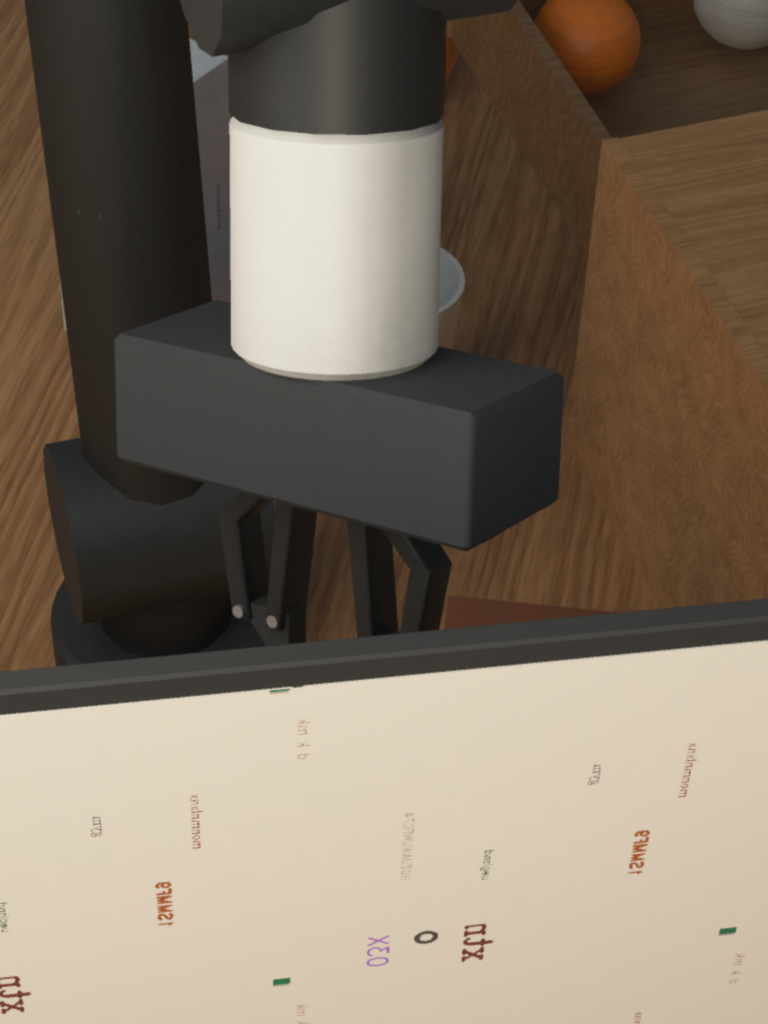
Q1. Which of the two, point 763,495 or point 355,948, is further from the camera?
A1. point 763,495

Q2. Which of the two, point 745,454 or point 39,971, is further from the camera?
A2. point 745,454

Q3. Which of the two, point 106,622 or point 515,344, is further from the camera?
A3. point 515,344

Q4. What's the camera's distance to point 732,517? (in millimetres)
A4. approximately 1112 mm

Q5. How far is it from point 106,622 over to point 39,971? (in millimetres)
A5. approximately 477 mm

